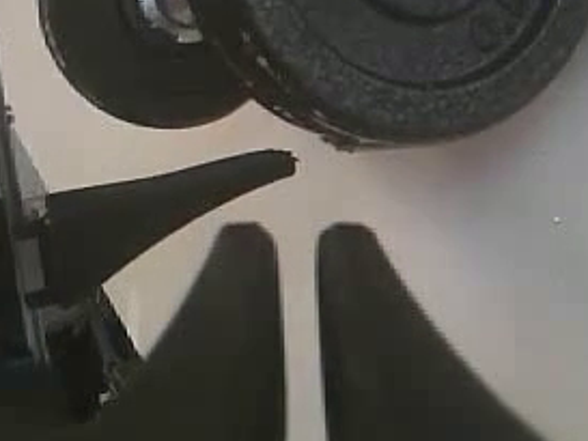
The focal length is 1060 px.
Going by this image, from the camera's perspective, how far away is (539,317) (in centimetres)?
26.3

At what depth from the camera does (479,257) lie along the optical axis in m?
0.28

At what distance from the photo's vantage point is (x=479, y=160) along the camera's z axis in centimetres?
27.7

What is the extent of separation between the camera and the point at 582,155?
0.24 metres

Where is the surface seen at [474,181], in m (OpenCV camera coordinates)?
(0.047, -0.010, 0.279)

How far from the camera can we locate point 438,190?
0.29m

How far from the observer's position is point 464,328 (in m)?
0.29

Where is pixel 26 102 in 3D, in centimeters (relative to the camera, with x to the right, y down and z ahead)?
(-19.0, -8.4, 75.0)

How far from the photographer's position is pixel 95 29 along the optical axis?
33.2 centimetres

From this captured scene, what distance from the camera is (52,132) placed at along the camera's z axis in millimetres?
685

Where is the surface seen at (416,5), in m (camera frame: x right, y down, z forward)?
(0.024, -0.043, 0.207)

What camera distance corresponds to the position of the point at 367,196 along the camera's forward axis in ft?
1.08
